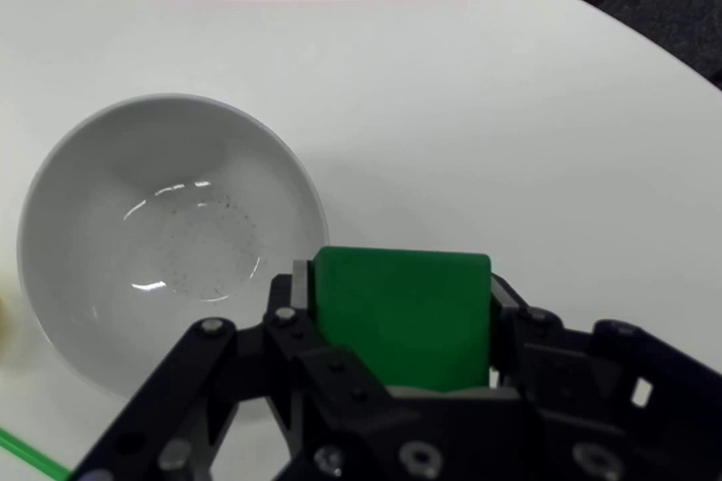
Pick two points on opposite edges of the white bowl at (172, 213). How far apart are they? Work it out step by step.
Real size: about 14.6 cm
Edges: (30, 303), (290, 152)
Size in pixels = sqrt((290 - 30)^2 + (303 - 152)^2) = 301 px
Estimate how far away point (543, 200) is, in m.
0.307
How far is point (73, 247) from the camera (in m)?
0.263
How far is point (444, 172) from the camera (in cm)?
31.0
